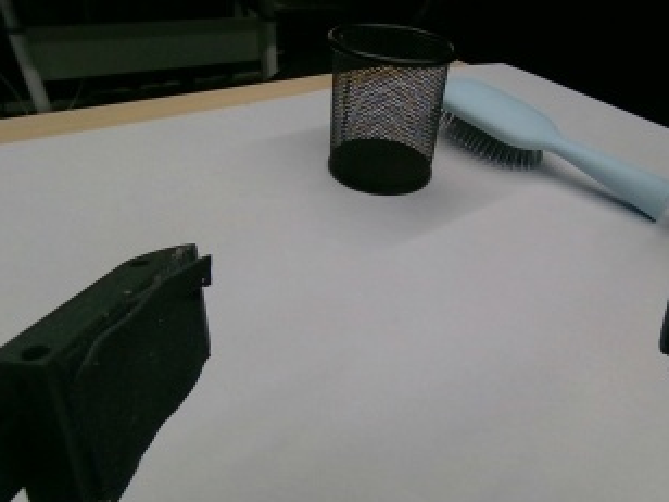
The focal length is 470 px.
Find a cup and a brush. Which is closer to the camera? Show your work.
Cup: at (376, 148), depth: about 33.0 cm
Brush: at (491, 124), depth: about 39.4 cm
Compare the depths: 33.0 < 39.4
Closer to the camera: cup
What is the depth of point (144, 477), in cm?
17.4
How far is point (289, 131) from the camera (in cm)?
41.7
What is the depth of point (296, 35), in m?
1.888
